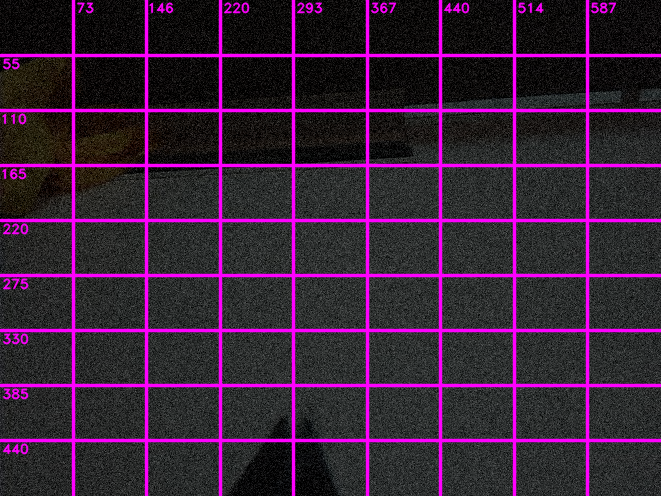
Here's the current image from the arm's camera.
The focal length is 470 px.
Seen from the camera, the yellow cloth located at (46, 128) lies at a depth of 0.536 meters.
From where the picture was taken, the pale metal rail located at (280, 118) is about 0.624 meters away.
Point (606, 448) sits 0.229 meters from the camera.
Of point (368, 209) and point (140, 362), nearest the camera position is point (140, 362).
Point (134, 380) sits 0.289 meters from the camera.
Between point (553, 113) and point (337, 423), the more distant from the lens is point (553, 113).
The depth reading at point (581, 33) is 0.597 meters.
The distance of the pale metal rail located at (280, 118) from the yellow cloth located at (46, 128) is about 0.272 meters.
